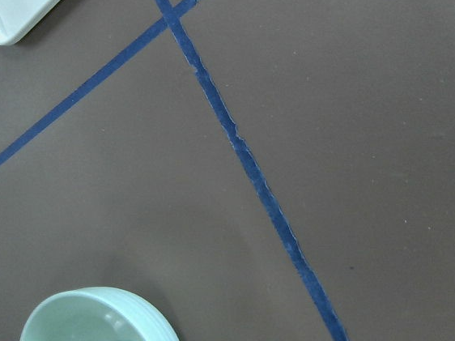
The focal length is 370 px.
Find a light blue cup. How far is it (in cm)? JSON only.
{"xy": [57, 324], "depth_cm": 28.2}
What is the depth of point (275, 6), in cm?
24.9
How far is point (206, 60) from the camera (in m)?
0.271
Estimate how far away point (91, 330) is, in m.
0.303
